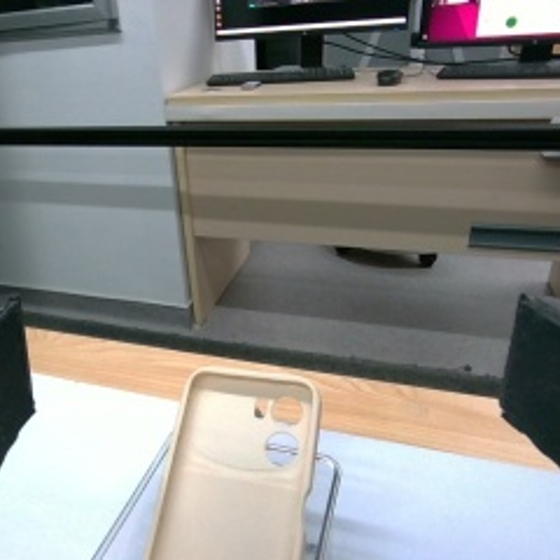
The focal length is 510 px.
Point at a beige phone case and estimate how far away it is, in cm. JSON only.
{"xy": [236, 484], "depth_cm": 27.6}
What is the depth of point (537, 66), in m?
1.286
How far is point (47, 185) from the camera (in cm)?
166.8
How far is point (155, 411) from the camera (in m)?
0.427
